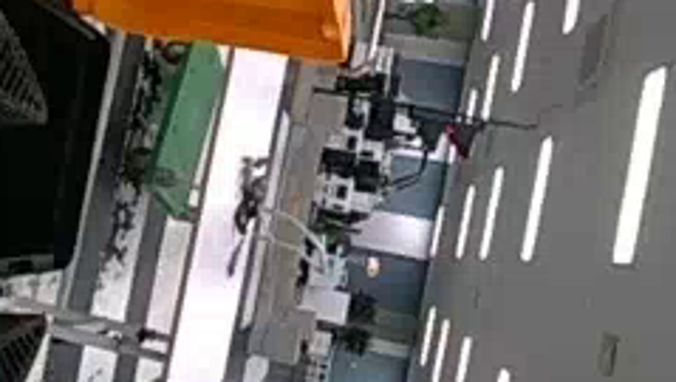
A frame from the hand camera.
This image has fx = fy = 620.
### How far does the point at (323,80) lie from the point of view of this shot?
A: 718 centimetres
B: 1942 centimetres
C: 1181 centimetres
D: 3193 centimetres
A

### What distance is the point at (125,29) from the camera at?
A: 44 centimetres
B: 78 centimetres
A

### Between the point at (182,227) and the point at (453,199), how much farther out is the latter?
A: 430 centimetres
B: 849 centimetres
B

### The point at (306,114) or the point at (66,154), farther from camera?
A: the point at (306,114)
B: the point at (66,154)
A

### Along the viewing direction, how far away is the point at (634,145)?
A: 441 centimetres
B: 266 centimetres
A

